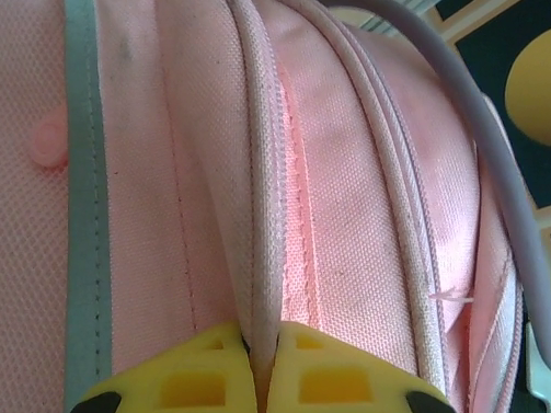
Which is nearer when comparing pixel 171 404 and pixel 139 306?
pixel 171 404

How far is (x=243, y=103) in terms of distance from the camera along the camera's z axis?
0.097 meters

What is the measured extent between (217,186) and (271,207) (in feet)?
0.047

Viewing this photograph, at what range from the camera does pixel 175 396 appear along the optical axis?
2.78 inches

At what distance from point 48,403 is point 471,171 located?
0.142m

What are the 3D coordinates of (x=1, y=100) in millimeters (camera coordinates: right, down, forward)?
(-74, -29, 112)

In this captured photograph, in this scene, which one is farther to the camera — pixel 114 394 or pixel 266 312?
pixel 266 312

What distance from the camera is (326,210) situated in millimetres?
119

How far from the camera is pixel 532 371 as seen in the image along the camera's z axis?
7.39 inches

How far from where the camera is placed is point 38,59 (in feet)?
0.373

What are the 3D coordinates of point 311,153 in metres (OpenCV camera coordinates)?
(0.010, -0.015, 0.121)

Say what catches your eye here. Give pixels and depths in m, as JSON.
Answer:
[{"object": "pale grey-blue strip", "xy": [87, 195], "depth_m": 0.107}]

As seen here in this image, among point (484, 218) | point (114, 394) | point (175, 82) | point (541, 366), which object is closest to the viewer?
point (114, 394)

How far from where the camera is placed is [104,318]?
0.332 ft

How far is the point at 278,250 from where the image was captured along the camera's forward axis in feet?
0.288

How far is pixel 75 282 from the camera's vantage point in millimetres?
102

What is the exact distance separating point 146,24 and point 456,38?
75.3cm
